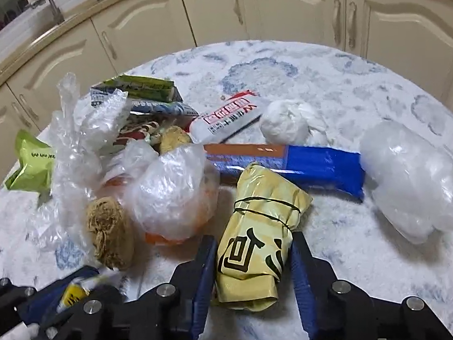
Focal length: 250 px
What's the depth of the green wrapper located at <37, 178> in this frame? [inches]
6.6 inches

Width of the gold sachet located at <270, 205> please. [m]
0.031 metres

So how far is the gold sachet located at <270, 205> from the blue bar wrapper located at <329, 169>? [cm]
4.6 centimetres

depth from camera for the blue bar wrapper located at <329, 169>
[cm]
14.0 centimetres

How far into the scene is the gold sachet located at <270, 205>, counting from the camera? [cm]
11.8 centimetres

